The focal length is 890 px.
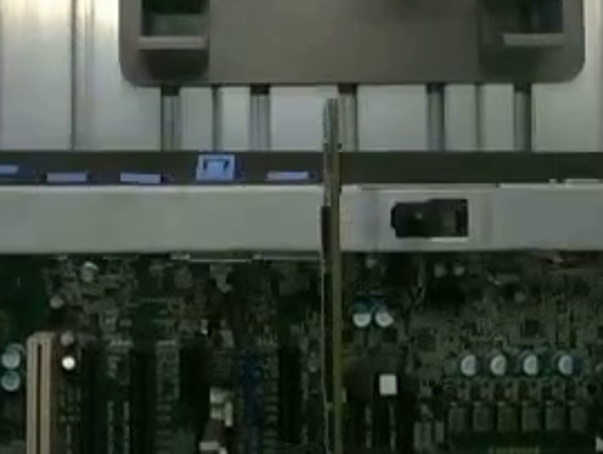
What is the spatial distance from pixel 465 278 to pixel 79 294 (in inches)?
6.40

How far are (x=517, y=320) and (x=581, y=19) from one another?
5.43 inches

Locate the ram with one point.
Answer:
(333, 271)

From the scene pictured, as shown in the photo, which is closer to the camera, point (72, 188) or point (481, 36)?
point (72, 188)

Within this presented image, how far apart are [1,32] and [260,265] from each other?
154 millimetres

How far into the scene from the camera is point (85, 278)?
37.0 centimetres

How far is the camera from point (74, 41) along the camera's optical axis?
1.265 feet

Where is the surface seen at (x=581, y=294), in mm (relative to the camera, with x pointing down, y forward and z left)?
(28, 385, -120)

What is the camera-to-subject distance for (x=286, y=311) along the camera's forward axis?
378 millimetres

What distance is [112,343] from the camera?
37.3 cm

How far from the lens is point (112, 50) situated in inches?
15.23

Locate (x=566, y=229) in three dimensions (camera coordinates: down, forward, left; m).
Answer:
(0.000, 0.230, -0.068)

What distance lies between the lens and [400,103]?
15.57 inches

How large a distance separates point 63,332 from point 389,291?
0.14 m

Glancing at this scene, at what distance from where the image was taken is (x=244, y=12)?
1.257 feet

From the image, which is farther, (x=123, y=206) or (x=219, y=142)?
(x=219, y=142)

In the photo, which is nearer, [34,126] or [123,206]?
[123,206]

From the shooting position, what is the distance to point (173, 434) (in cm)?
37.4
